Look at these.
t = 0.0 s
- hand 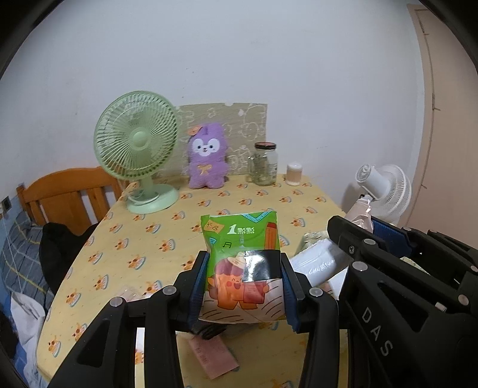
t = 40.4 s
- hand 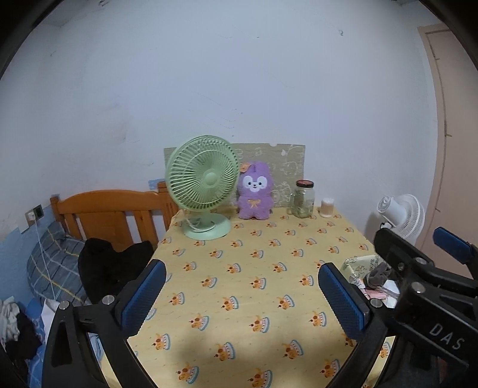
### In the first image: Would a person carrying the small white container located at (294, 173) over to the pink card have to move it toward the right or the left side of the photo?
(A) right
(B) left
B

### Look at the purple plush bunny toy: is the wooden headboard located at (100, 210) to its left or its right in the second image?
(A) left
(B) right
A

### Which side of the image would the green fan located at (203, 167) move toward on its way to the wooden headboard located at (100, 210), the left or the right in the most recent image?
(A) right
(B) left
B

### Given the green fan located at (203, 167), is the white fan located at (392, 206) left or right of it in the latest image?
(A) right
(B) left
A

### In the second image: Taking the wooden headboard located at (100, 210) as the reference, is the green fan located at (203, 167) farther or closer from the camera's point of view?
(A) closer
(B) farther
A

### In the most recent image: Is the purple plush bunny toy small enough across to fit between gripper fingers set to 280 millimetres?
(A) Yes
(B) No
A

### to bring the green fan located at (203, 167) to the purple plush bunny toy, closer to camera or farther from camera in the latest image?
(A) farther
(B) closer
A

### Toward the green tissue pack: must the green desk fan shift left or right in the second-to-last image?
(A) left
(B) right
B

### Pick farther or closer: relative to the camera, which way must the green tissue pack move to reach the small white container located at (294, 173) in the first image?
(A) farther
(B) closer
A

